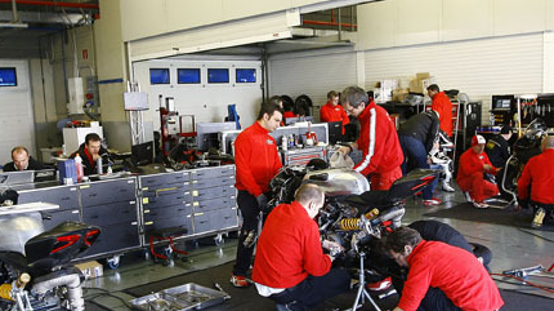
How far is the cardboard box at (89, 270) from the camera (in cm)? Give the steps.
Edges: (77, 267), (103, 267)
Actual span ~ 25.3 cm
Span in the image = 103 - 77 = 26 px
Focal length ~ 650 px
Distance = focal length * actual span / span in the image = 650 * 25.3 / 26 = 632.5 cm
